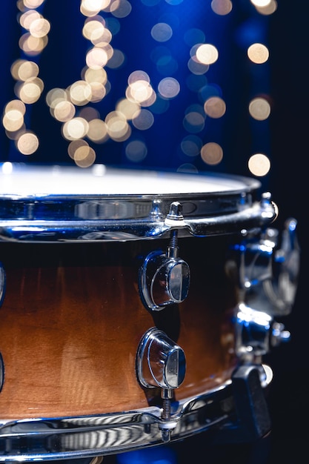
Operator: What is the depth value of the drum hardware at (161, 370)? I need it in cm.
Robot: 53.7 centimeters
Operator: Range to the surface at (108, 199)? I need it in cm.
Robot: 52.9 centimeters
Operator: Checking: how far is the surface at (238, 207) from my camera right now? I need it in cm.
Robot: 60.7 centimeters
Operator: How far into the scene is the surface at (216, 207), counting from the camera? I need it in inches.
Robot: 22.8 inches
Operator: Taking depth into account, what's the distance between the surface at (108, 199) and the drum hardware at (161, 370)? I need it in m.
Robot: 0.109 meters
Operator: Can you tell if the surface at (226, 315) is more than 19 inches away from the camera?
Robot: yes
